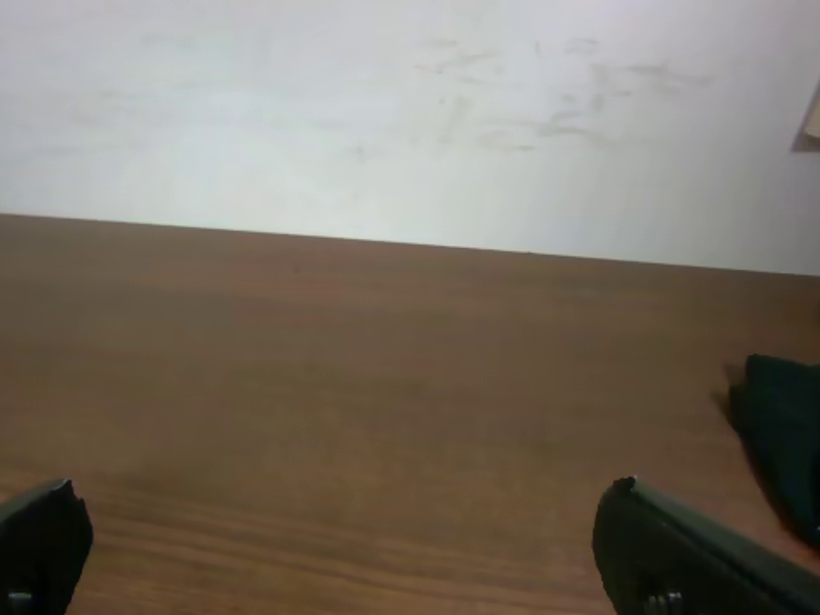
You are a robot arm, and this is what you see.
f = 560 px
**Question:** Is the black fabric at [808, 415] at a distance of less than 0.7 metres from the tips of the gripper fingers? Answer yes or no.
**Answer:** Yes

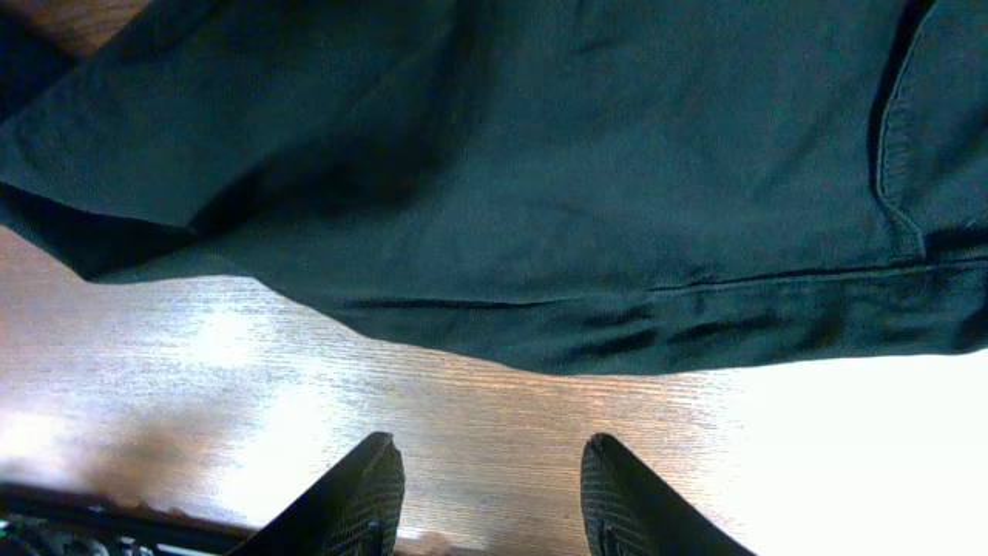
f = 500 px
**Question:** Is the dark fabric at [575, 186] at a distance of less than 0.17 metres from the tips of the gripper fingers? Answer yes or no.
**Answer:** Yes

